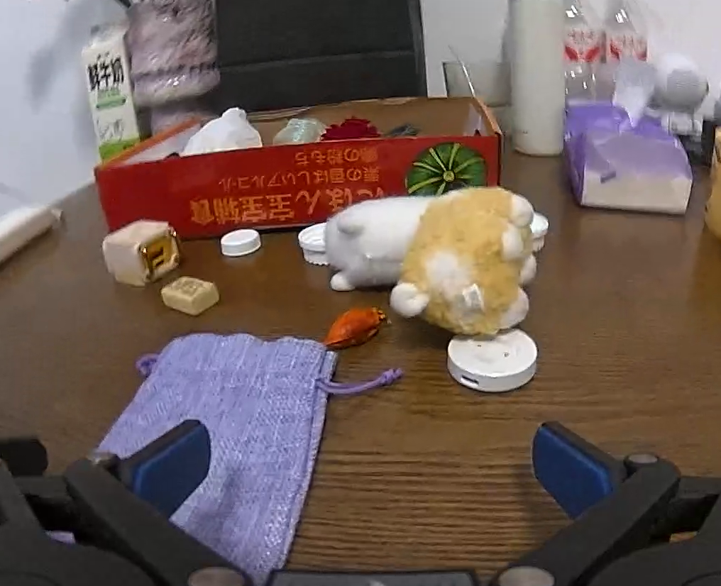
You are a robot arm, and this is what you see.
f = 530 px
The surface at column 367, row 185 lies at roughly 0.375 meters from the camera.
From where the picture was taken, the surface at column 607, row 551 is about 0.061 meters away.
From the lens, the surface at column 392, row 548 is about 0.154 meters away.
The surface at column 514, row 508 lies at roughly 0.162 meters from the camera.
The vector from the surface at column 367, row 185 to the surface at column 285, row 491 has a length of 0.251 meters.
The camera is separated from the surface at column 285, row 491 by 0.174 meters.
